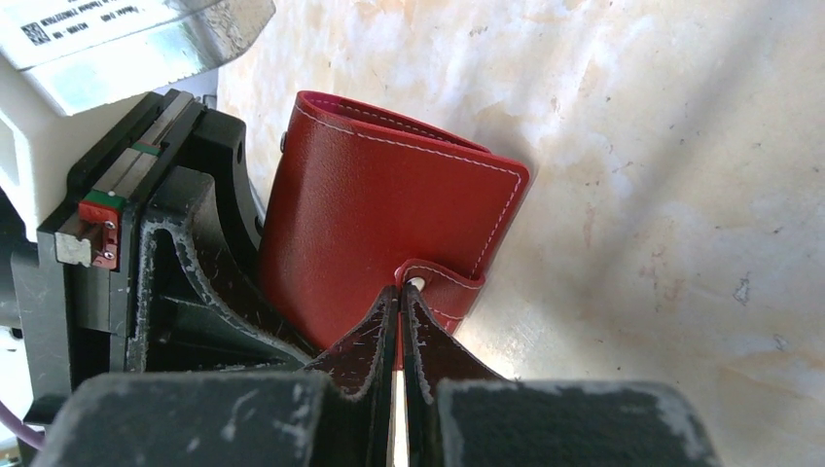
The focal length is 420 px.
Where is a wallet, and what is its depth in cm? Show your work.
Position in the image: (396, 197)
Edge pixels: (270, 201), (485, 273)
Apparent size = √((485 − 270)² + (273 − 201)²) = 227 px
Actual size ≈ 7.8 cm
Distance = focal length × actual size ÷ apparent size = 420 × 7.8 ÷ 227 = 14.4 cm
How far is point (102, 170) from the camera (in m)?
0.102
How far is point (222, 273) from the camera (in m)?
0.126
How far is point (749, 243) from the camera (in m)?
0.089
